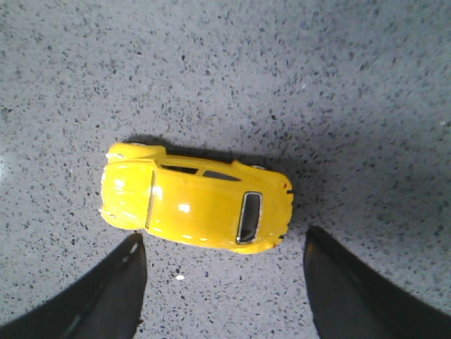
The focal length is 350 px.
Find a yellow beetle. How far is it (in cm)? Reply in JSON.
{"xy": [204, 203], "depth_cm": 16.8}
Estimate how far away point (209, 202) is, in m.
0.168
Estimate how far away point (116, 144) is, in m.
0.193
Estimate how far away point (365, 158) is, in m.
0.185
